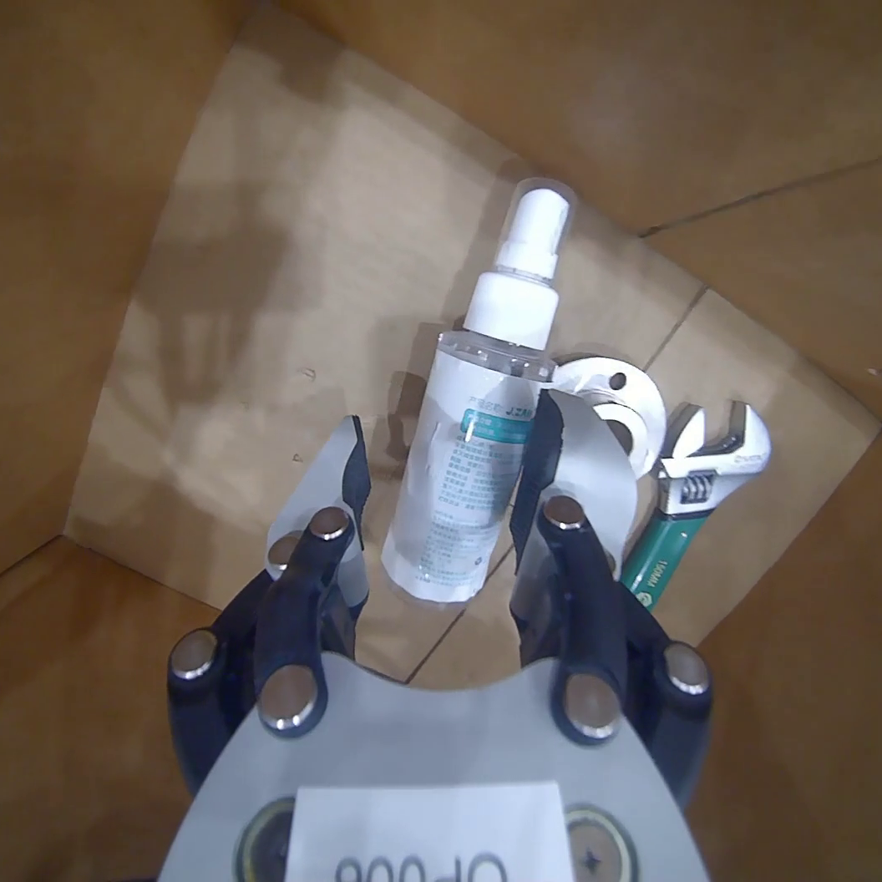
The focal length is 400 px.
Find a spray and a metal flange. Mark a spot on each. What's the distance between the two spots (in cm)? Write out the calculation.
Spray: pixel (465, 483), depth ≈ 12.6 cm
Metal flange: pixel (633, 398), depth ≈ 14.4 cm
Offset across the image ≈ 6.8 cm
Depth offset = 14.4 - 12.6 = 1.8 cm
Straight-line distance = √(offset across the image² + depth offset²) = √(6.8² + 1.8²) = 7.0 cm
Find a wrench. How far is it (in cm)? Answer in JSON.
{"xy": [699, 478], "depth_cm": 15.2}
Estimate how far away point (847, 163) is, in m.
0.060
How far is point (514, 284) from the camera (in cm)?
12.0
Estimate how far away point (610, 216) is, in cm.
13.4
